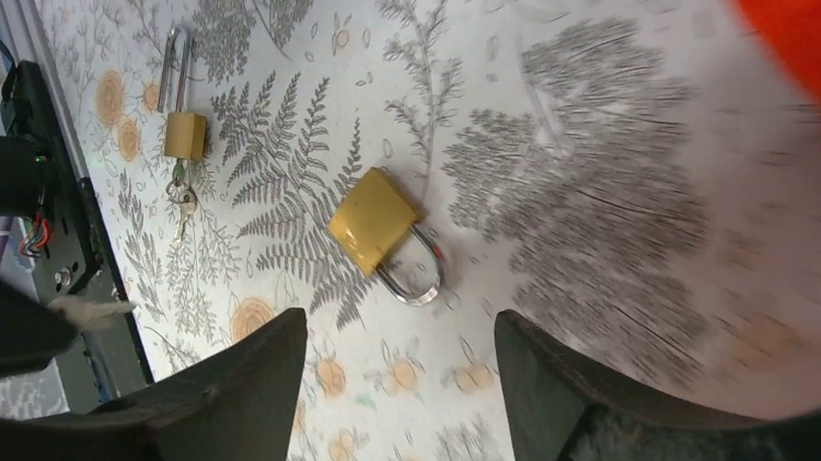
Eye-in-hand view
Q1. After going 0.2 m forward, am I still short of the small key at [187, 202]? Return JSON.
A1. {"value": false}

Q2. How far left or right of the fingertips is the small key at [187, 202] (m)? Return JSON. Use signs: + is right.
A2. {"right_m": -0.131}

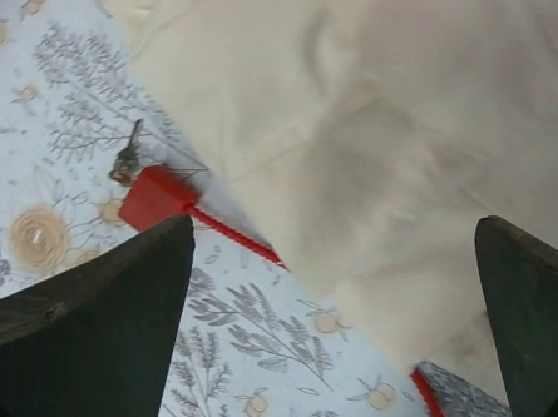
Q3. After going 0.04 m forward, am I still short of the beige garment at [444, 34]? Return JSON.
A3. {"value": true}

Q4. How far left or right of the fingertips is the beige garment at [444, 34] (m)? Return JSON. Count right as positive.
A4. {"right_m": 0.041}

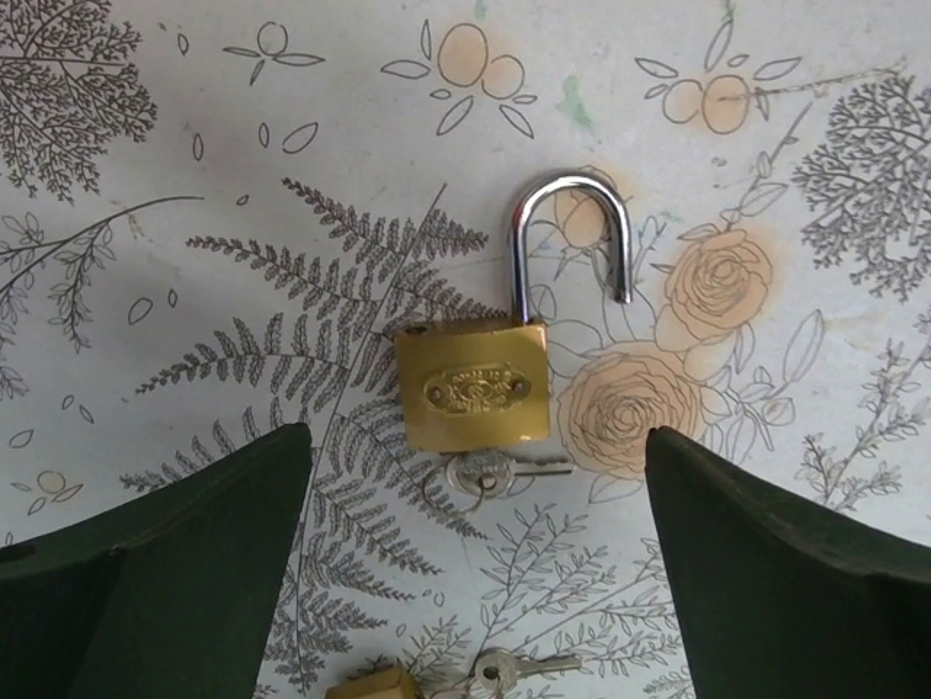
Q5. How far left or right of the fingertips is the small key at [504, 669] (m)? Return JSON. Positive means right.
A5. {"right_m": 0.008}

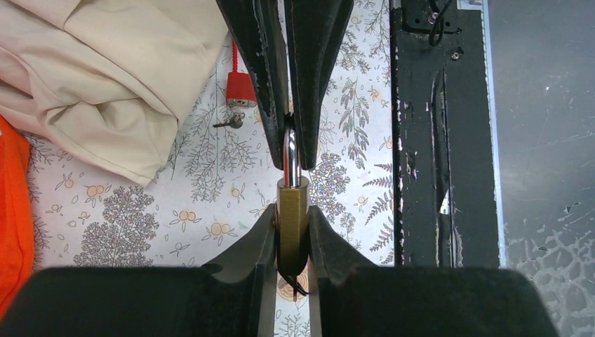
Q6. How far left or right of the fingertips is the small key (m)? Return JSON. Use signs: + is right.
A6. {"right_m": -0.066}

